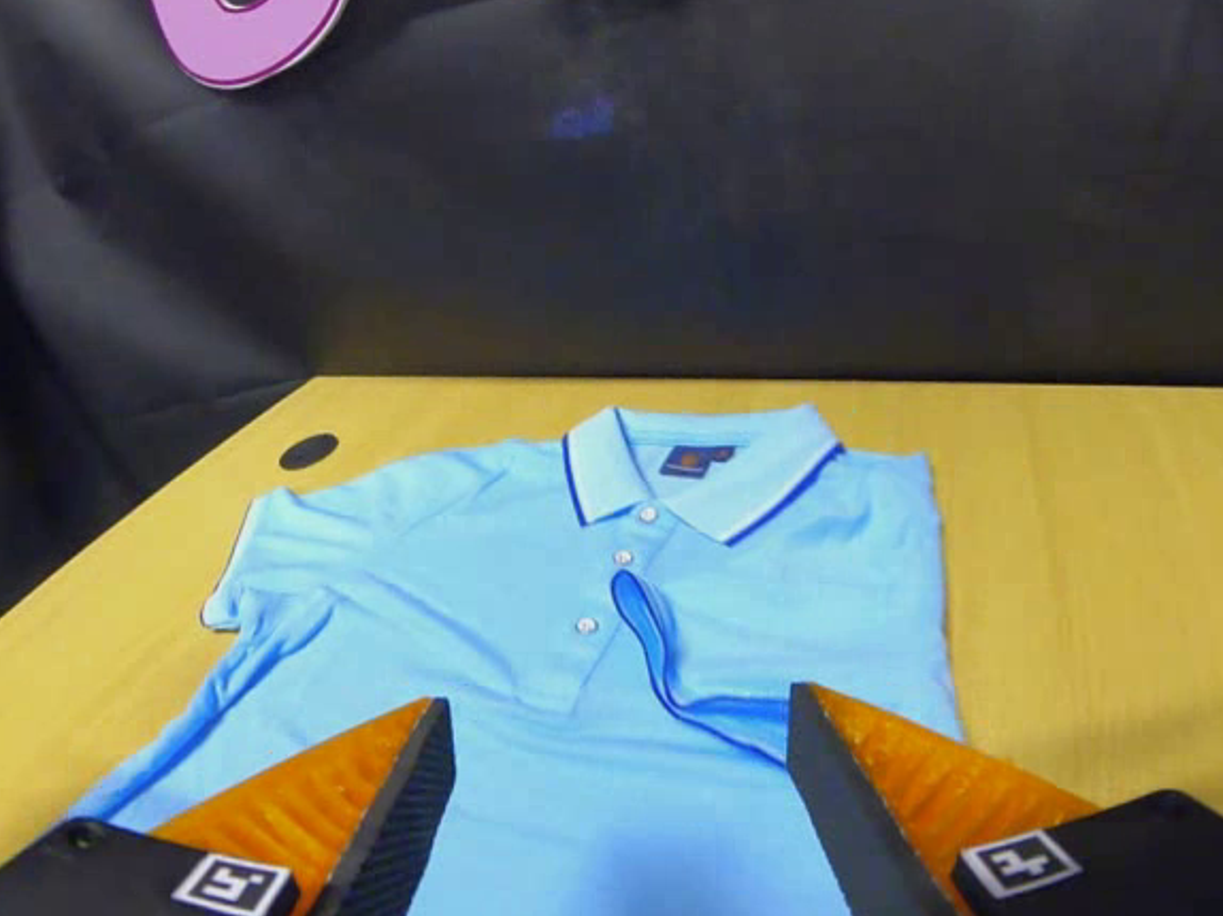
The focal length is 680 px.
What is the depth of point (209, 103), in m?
0.45
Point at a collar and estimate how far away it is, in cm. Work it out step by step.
Location: (778, 442)
Edges: (568, 477), (815, 474)
Apparent span = √((815 − 568)² + (477 − 474)²) = 247 px
Physical span ≈ 14.2 cm
Depth = focal length × physical span / apparent span = 680 × 14.2 / 247 = 39.1 cm
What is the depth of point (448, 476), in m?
0.42
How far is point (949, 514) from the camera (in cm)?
29.9
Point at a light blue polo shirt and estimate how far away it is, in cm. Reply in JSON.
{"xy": [608, 580], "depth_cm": 31.4}
